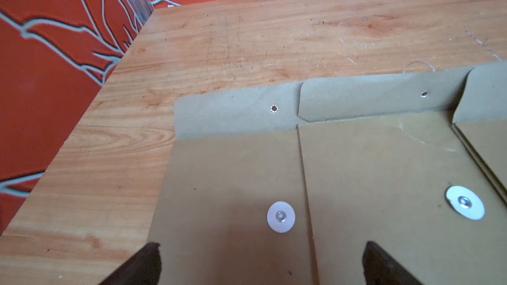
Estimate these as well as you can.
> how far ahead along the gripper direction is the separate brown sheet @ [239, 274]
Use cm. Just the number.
3.1
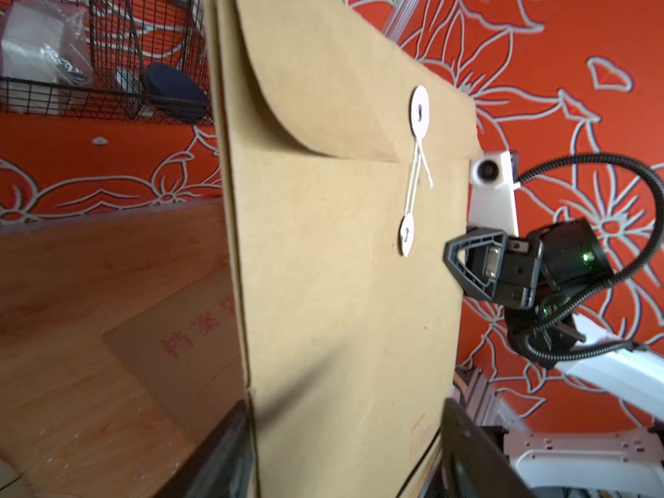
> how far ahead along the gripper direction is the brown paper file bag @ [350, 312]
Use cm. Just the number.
4.9
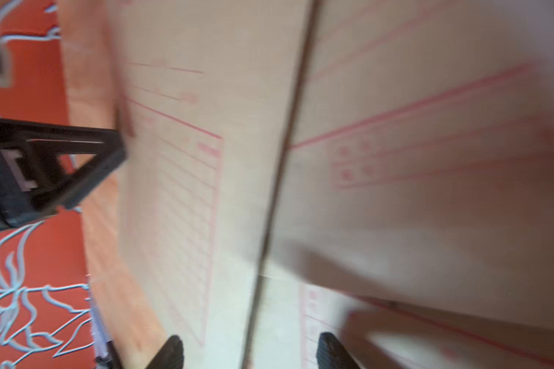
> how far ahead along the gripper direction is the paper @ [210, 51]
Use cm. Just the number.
7.4
